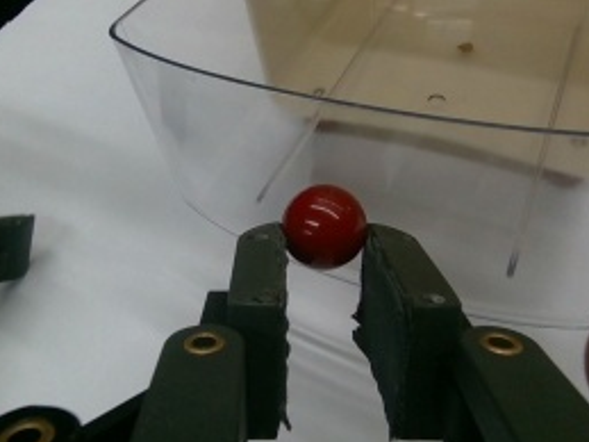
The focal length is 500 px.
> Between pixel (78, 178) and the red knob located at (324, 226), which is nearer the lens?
red knob located at (324, 226)
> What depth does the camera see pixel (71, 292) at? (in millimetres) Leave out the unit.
184
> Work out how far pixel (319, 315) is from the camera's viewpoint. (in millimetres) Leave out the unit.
163
